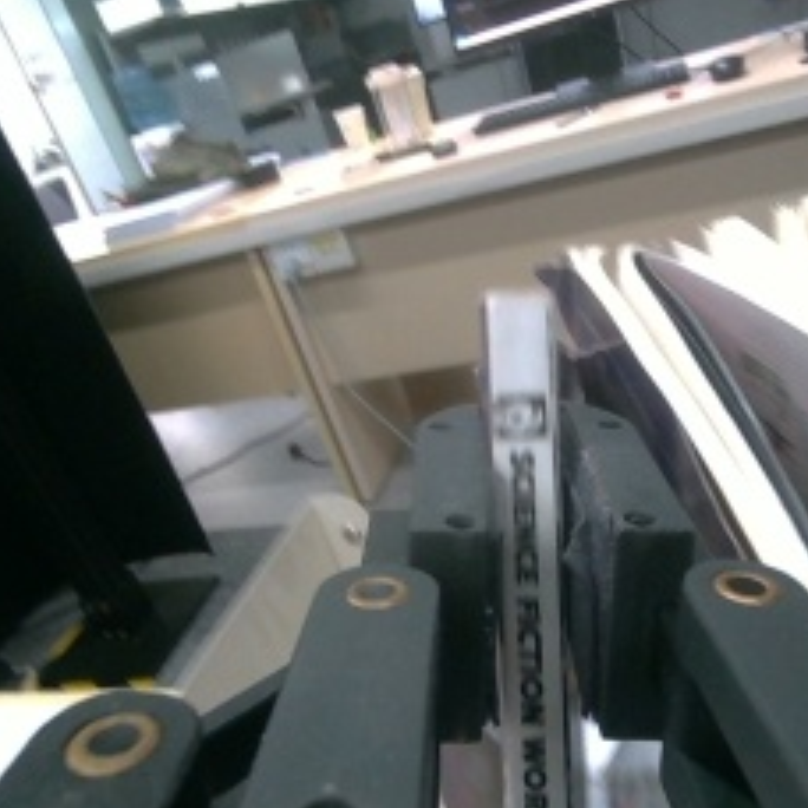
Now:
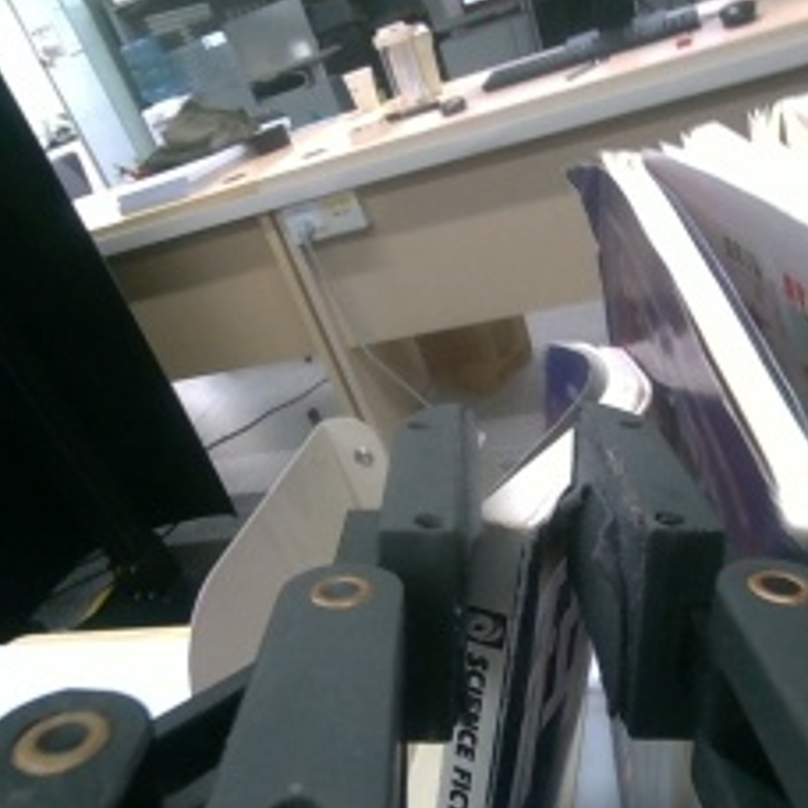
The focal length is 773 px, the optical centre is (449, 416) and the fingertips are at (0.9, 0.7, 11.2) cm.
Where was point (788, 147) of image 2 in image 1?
out of view
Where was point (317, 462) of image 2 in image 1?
[304, 538]
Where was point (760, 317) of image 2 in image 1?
[780, 435]
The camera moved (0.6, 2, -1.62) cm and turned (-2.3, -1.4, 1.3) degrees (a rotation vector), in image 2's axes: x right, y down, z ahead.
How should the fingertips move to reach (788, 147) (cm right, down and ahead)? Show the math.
Same point in image 1: out of view, so can't triangulate
Depth by eye ≈ 19.0 cm
Right of the camera = (x - centre x) * depth / focal length = (788 - 449) * 19.0 / 773 = 8.3 cm
Down from the camera = (y - centre y) * depth / focal length = (147 - 416) * 19.0 / 773 = -6.6 cm
Offset = (right, down, depth) - fingertips = (8.3, -6.6, 19.0) - (0.9, 0.7, 11.2) = (7.4, -7.3, 7.8) cm
Between the fingers? no
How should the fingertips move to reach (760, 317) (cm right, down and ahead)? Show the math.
Same point in image 1: (780, 435)
Lens distortion: small
Corrected for the turn = (780, 435) rotated by (2.3, 1.4, -1.3) degrees = (803, 396)
Disparity in y = 396 - 317 = 79 px
Pixels from centre = 396 - 416 = -20 px
Depth = (focal length * move down - pixels from centre * move ahead) / disparity = (773 * 2 - (-20) * (-1.62)) / 79 = (1546 - 32.4) / 79 = 1513.6 / 79 = 19.2 cm
Right of the camera = (x - centre x) * depth / focal length = (760 - 449) * 19.2 / 773 = 7.7 cm
Down from the camera = (y - centre y) * depth / focal length = (317 - 416) * 19.2 / 773 = -2.5 cm
Offset = (right, down, depth) - fingertips = (7.7, -2.5, 19.2) - (0.9, 0.7, 11.2) = (6.8, -3.2, 8.0) cm
Between the fingers? no
